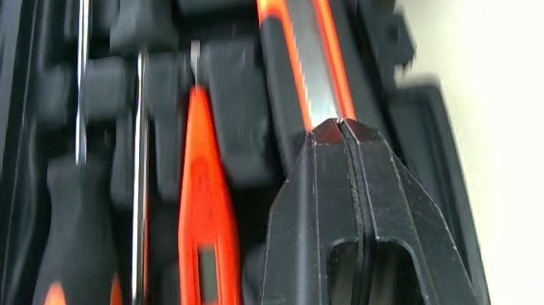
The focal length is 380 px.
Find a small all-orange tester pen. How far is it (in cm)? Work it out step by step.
Position in the image: (205, 217)
Edge pixels: (179, 215), (234, 212)
Size in the image = sqrt((234 - 179)**2 + (215 - 212)**2) = 55 px
Real size ~ 1.6 cm
Distance = focal length * real size / size in the image = 380 * 1.6 / 55 = 11.1 cm
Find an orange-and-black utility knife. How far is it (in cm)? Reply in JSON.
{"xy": [300, 53], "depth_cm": 12.2}
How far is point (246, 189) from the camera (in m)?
0.121
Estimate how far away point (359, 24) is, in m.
0.133
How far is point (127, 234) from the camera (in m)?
0.119
